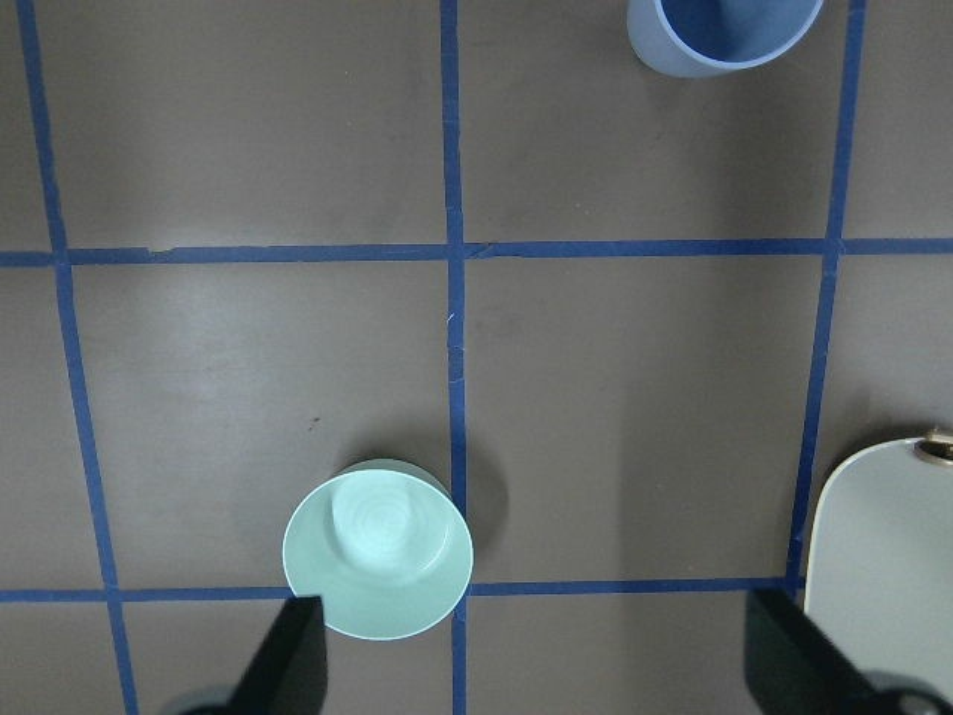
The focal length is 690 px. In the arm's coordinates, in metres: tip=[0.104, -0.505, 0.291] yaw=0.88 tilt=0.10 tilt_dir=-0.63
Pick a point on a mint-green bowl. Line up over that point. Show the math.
Mint-green bowl: pixel (378, 553)
Where the gripper would land: (496, 360)
Error right in the image ≈ -0.083 m
Error up in the image ≈ -0.136 m
Image right, in the arm's axes = (cos(yaw), sin(yaw)) = (cos(0.88), sin(0.88)) = (0.637, 0.771)
Image up, in the arm's axes = (-sin(yaw), cos(yaw)) = (-0.771, 0.637)
Move = error right × image right + error up × image up = -0.083 × (0.637, 0.771) + (-0.136) × (-0.771, 0.637) = (0.052, -0.151) m
New position = tip + move = (0.104, -0.505) + (0.052, -0.151) = (0.156, -0.656) m
Distance to move = √(0.052² + (-0.151)²) = 0.160 m
Lined up before the move (within 0.02 m)? 0.160 ≥ 0.02, so no
